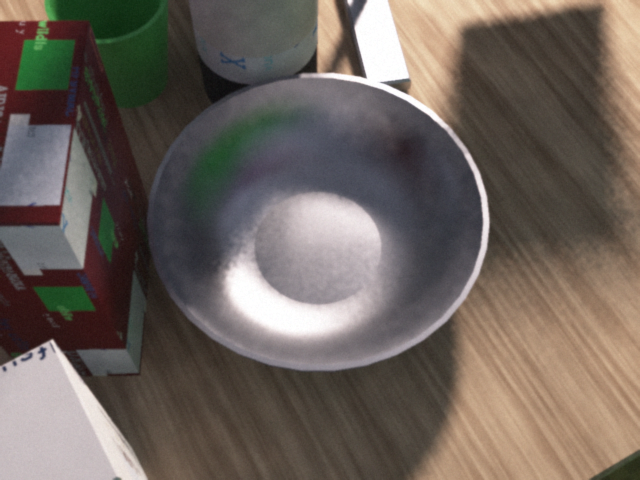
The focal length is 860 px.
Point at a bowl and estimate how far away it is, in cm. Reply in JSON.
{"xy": [318, 222], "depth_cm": 51.6}
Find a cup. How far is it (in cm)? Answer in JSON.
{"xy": [128, 54], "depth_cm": 50.3}
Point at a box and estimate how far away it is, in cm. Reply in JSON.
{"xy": [68, 204], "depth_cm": 33.3}
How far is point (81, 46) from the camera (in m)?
0.360
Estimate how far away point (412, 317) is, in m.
0.471
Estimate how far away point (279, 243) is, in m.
0.509
